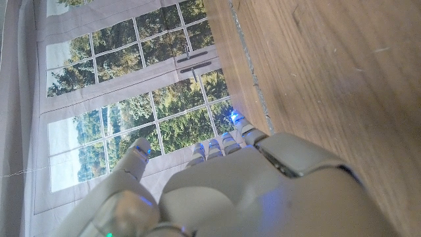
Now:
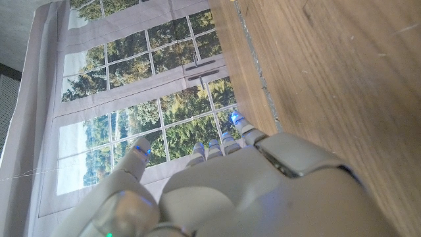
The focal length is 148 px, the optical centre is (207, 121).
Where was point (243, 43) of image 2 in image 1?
[235, 37]
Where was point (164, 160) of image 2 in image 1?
[159, 153]
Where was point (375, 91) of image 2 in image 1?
[353, 101]
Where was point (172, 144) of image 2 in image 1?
[166, 138]
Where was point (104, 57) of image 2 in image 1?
[90, 48]
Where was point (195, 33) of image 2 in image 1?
[186, 22]
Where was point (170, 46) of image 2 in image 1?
[160, 36]
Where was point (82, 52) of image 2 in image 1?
[65, 43]
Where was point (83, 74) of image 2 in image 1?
[68, 67]
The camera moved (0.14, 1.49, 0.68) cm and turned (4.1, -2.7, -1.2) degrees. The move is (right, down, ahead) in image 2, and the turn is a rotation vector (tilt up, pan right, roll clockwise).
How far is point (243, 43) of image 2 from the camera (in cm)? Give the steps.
Same point in image 1: (235, 37)
Lens distortion: small, but non-square pixels can throw off triangulation
Depth ≈ 32.7 cm
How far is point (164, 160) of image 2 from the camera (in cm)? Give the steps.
Same point in image 1: (159, 153)
Lens distortion: small
Without the rotation = (159, 153) rotated by (-4.1, 2.7, 1.2) degrees = (165, 163)
Disparity in y = 163 - 160 = 3 px, too small to triangulate
Depth ≈ 50.4 cm
